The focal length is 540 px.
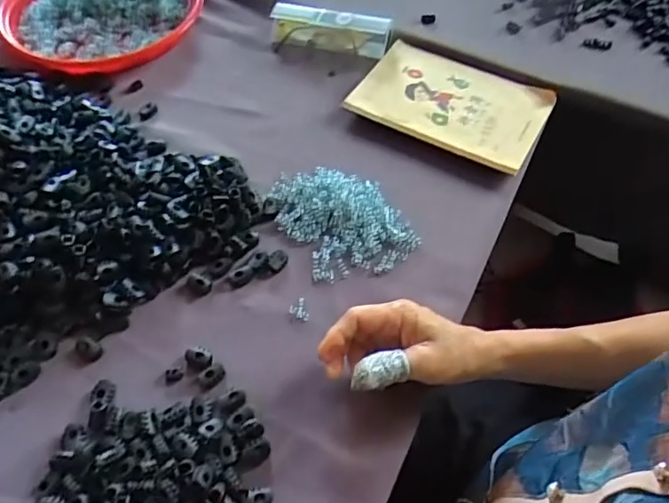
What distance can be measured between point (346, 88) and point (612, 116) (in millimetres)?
371

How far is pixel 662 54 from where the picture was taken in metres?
0.690

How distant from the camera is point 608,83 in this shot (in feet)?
2.158

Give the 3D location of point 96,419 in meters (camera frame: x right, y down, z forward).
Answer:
(-0.184, 0.130, 0.416)

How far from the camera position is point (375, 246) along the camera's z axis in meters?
0.521

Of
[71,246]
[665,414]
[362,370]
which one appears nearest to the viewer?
[665,414]

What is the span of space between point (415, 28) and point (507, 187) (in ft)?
0.896

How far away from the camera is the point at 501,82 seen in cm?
64.8

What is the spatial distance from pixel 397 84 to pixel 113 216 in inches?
14.57

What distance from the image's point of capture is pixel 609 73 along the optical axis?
2.174 ft

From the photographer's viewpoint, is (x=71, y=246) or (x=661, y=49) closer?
(x=71, y=246)

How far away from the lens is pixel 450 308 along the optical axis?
1.621 feet

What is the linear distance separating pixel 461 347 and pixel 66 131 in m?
0.458

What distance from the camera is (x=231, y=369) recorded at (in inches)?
17.60

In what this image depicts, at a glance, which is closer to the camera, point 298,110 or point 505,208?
point 505,208

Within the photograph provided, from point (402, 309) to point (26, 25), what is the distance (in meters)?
0.637

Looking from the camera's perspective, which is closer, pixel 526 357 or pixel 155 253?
pixel 526 357

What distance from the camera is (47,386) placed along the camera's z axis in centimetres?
44.3

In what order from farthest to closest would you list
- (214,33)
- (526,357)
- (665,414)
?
(214,33) > (526,357) > (665,414)

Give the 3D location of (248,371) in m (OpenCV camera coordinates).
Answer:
(-0.071, 0.100, 0.448)

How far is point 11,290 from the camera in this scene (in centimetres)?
45.8

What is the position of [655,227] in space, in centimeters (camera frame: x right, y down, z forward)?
(53.5, -3.9, 90.1)

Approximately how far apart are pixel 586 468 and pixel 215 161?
42.3cm
